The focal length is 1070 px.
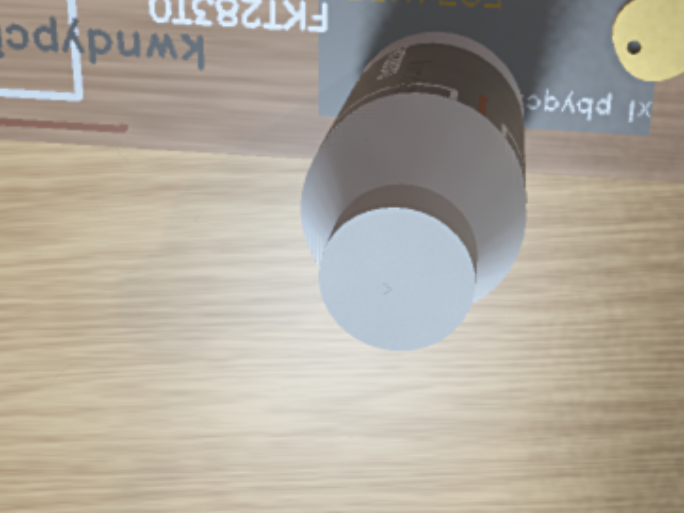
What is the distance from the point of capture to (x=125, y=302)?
0.346m

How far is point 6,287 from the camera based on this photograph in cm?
35.0

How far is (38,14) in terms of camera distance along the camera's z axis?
1.024 feet

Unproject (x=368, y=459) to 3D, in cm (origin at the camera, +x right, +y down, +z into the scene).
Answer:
(0.9, 6.7, 35.6)

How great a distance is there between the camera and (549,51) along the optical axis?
0.294 m

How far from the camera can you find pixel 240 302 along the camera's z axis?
0.340 m

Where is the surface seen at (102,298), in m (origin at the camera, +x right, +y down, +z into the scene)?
(-0.075, 0.013, 0.347)

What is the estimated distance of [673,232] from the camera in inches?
12.18

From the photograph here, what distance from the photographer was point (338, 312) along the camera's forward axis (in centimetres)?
20.9

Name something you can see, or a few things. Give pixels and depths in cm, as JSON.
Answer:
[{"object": "bottle", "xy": [419, 191], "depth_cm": 20.8}]

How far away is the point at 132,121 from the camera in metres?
0.321
